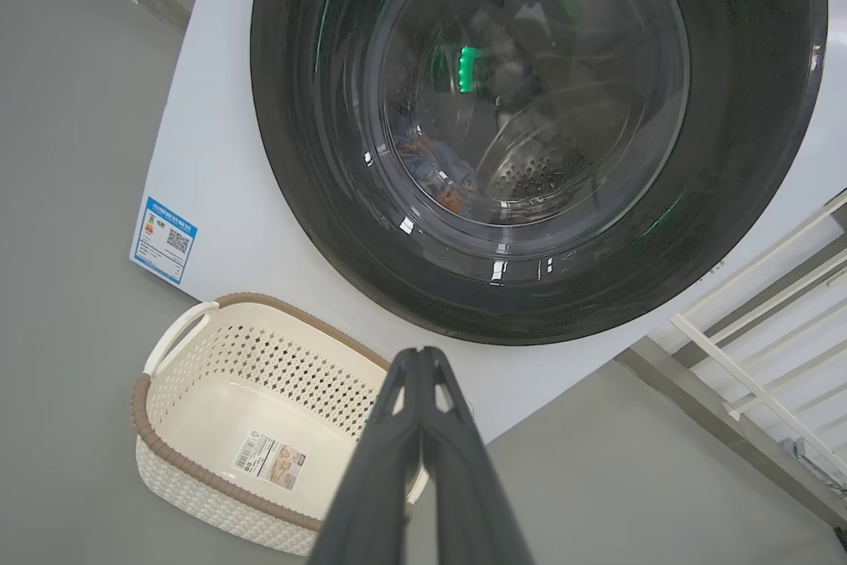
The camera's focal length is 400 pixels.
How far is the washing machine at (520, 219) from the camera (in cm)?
44.5
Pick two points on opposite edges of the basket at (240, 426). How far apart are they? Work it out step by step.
Physical size ≈ 23.2 cm
Endpoints: (200, 519), (292, 307)
Size in the image = √((292 - 200)² + (519 - 307)²) = 231 px
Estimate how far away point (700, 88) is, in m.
0.326
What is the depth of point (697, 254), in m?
0.375
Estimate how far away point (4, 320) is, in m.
0.405
